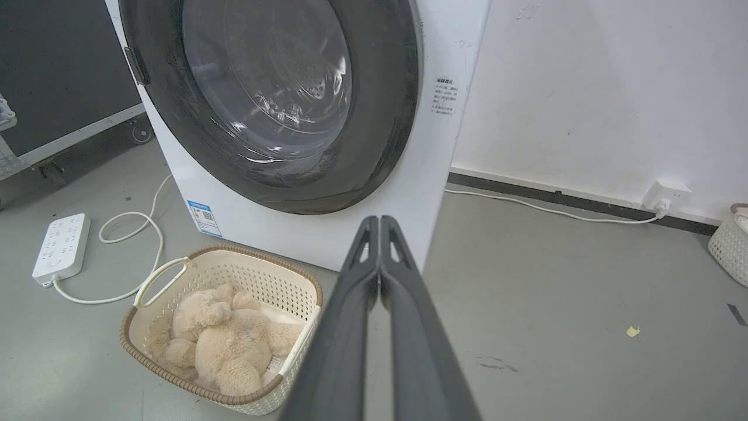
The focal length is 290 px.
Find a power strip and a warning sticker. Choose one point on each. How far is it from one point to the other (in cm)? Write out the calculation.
Power strip: pixel (58, 265), depth: about 67.3 cm
Warning sticker: pixel (445, 88), depth: about 37.4 cm
Difference across the image: about 92.4 cm
Depth difference = 67.3 - 37.4 = 29.9 cm
Total distance = sqrt(difference across the image^2 + depth difference^2) = sqrt(92.4^2 + 29.9^2) = 97.1 cm
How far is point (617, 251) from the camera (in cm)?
82.6
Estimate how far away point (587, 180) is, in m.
0.92
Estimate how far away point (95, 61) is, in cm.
93.5
